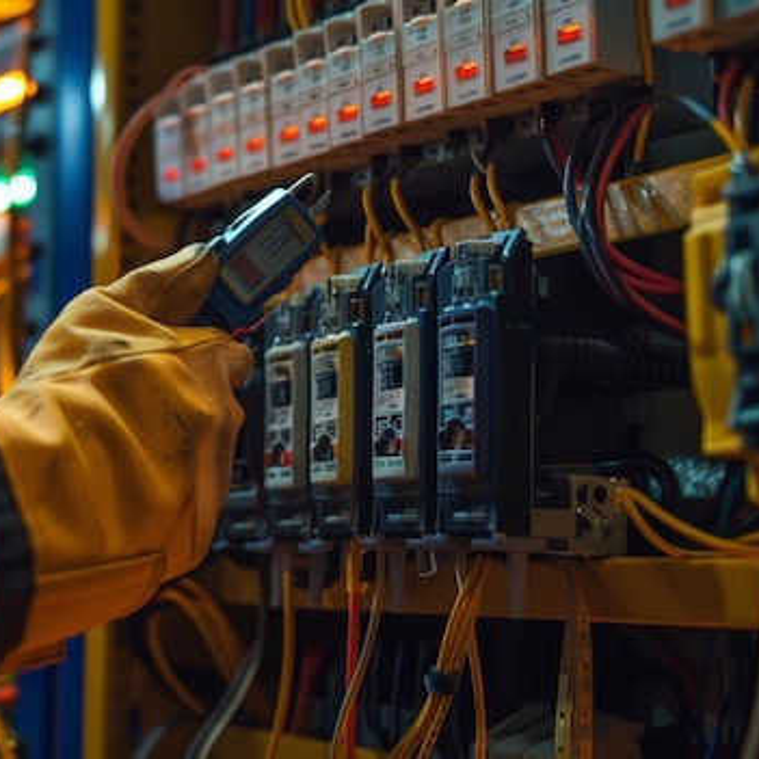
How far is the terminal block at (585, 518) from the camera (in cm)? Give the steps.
Endpoints: (532, 517), (627, 517)
Actual size ≈ 2.8 cm
Apparent size = 627 - 532 = 95 px
Focal length ≈ 2510 px
Depth = focal length × actual size / apparent size = 2510 × 2.8 / 95 = 74.0 cm
